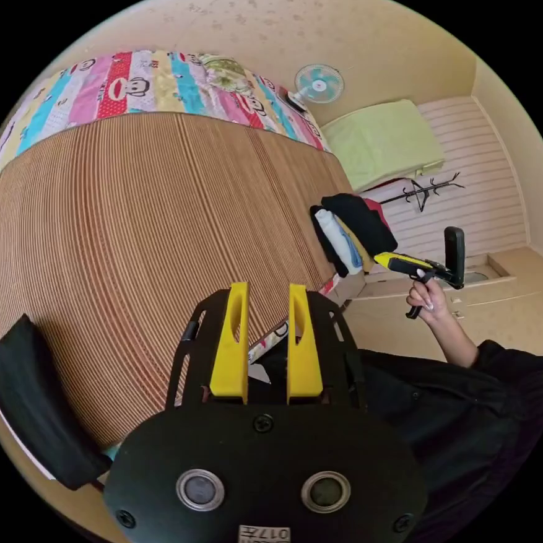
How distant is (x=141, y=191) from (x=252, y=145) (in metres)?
0.541

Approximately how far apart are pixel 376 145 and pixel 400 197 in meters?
0.832

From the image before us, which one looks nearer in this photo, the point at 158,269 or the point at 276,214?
the point at 158,269

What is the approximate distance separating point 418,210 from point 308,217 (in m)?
2.398

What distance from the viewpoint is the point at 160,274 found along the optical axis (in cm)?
39.0

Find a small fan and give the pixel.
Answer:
(319, 83)

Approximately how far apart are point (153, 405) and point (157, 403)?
0.045 ft

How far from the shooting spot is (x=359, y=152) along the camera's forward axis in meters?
1.811

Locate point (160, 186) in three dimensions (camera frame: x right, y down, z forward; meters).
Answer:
(-0.315, -0.250, 0.409)

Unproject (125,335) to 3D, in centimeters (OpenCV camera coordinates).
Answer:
(-35.1, 14.4, 31.0)

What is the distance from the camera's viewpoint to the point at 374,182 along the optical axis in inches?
77.50

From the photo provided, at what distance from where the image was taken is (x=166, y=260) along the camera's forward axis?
1.328ft

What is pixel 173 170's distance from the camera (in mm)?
438

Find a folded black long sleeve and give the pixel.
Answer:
(33, 405)

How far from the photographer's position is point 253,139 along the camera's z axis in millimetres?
699

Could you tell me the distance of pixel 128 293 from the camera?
0.332 m

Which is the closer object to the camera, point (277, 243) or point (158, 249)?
point (158, 249)

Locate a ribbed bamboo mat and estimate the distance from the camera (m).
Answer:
[126, 244], 0.342 m

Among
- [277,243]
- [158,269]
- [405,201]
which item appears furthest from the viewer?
[405,201]

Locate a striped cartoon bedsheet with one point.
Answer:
(157, 83)

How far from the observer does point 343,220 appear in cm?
82.7
